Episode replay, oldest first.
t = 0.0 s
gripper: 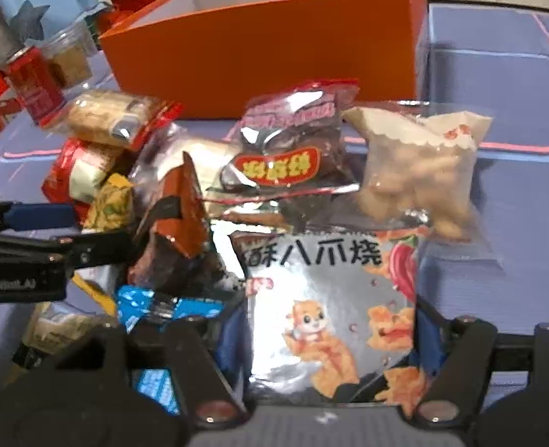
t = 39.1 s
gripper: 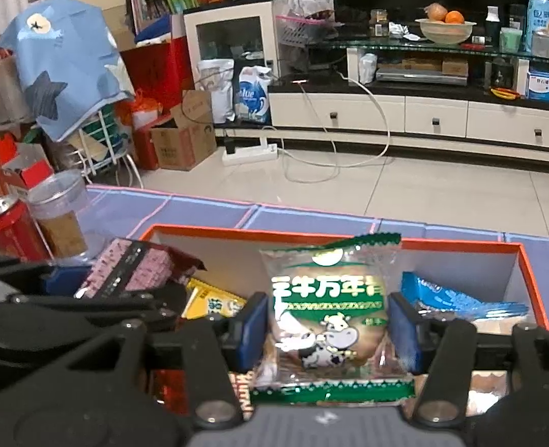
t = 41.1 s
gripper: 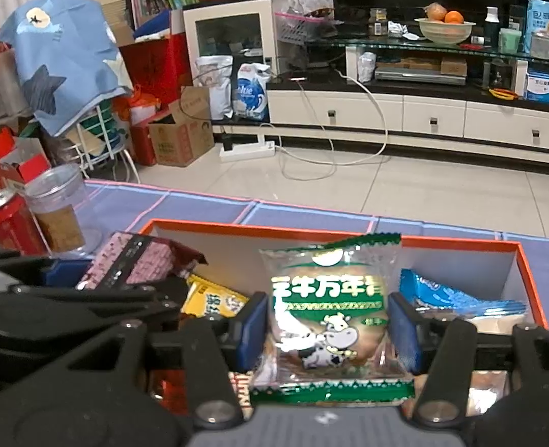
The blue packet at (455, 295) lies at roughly 233 mm from the camera.
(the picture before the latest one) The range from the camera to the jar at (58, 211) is 411 mm.
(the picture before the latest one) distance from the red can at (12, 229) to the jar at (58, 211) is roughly 66 mm
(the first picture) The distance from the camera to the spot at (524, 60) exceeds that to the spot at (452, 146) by 119 mm.
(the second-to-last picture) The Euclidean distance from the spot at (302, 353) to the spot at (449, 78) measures 1440 mm.
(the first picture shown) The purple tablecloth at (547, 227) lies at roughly 175 mm from the camera.
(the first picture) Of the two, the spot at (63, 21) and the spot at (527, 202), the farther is the spot at (63, 21).
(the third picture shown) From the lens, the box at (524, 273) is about 199 mm away.
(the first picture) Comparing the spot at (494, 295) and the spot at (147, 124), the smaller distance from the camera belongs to the spot at (494, 295).
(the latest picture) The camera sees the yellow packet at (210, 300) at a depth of 298 mm.
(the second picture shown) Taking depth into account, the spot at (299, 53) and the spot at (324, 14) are 216 mm apart.
